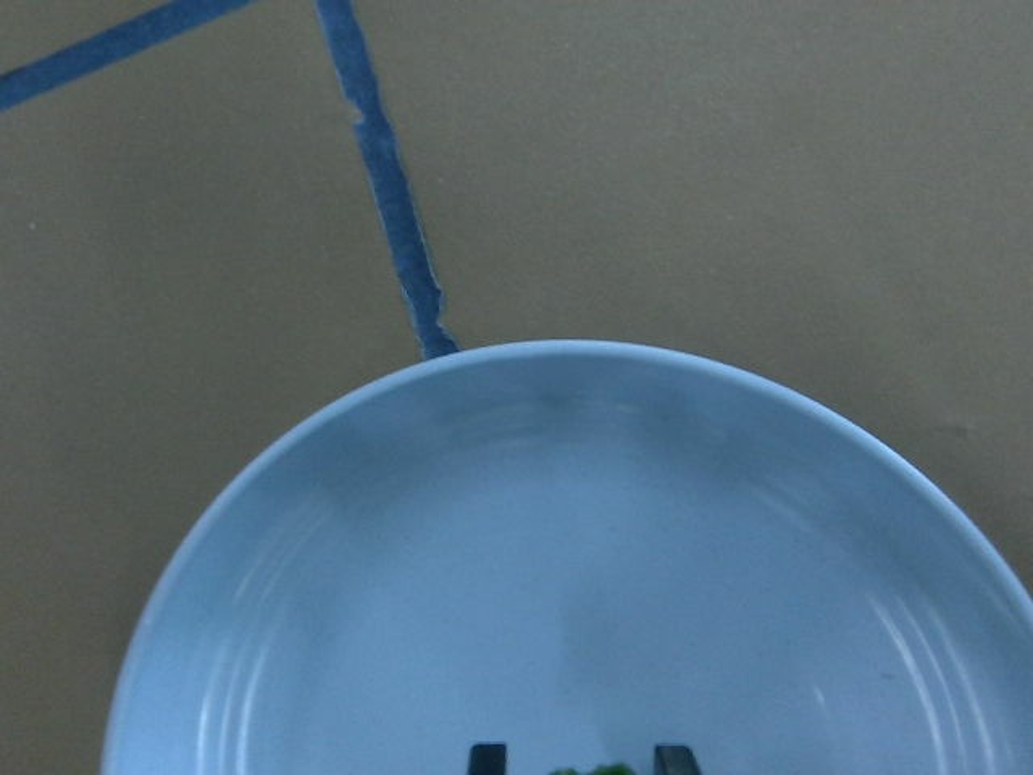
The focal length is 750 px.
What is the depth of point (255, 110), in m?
0.193
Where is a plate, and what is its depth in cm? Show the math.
Position in the image: (578, 552)
Edges: (175, 557), (998, 557)
Span in the image = 998 - 175 = 823 px
Actual span ≈ 16.9 cm
Depth = focal length × actual span / span in the image = 750 × 16.9 / 823 = 15.4 cm
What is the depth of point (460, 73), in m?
0.185
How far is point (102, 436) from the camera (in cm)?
19.4
